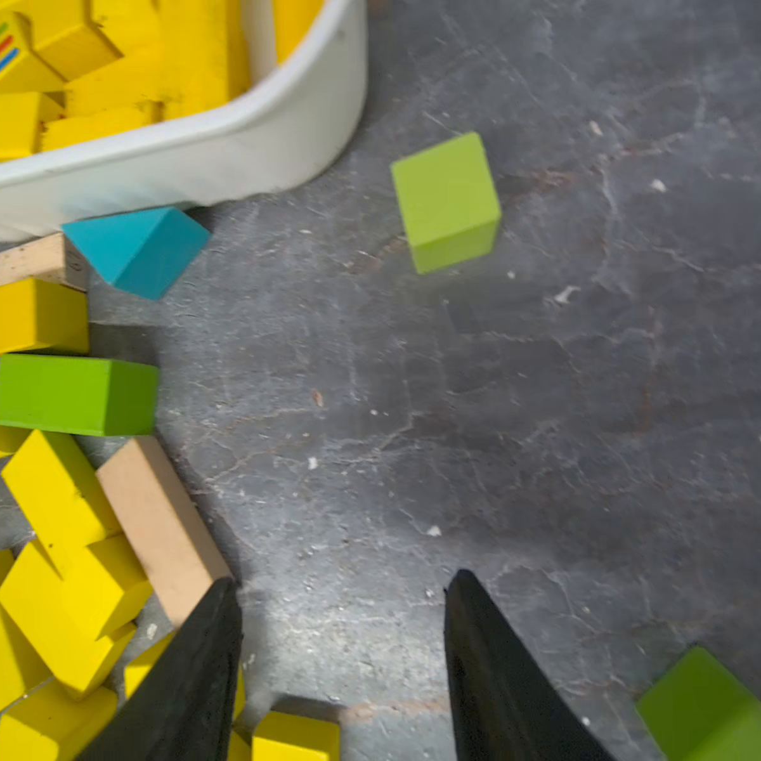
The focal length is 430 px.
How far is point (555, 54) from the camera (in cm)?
16.7
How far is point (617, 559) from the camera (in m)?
0.14
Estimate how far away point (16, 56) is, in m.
0.20
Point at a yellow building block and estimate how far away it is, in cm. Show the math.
Position in the image: (54, 501)
Edge pixels: (24, 513), (94, 473)
Size in pixels = √((94 - 24)² + (513 - 473)²) = 81 px
Actual size ≈ 3.5 cm
Distance = focal length · actual size / size in pixels = 430 · 3.5 / 81 = 18.6 cm
